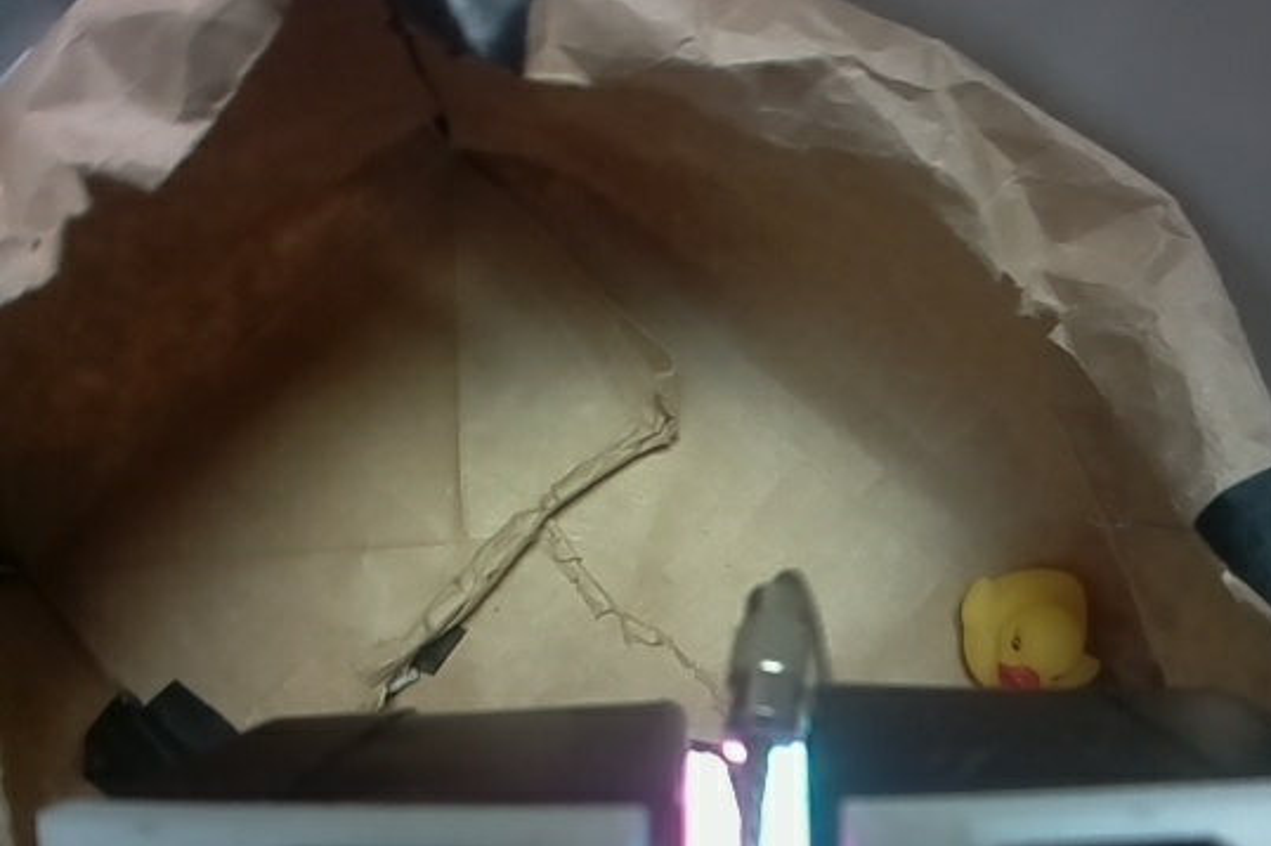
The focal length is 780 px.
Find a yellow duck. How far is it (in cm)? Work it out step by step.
Pixel: (1021, 617)
Endpoints: (965, 629), (1085, 629)
Apparent size = 1085 - 965 = 120 px
Actual size ≈ 3.2 cm
Depth = focal length · actual size / apparent size = 780 · 3.2 / 120 = 20.8 cm
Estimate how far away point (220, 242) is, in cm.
18.0
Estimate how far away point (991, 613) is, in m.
0.202
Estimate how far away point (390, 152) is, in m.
0.194
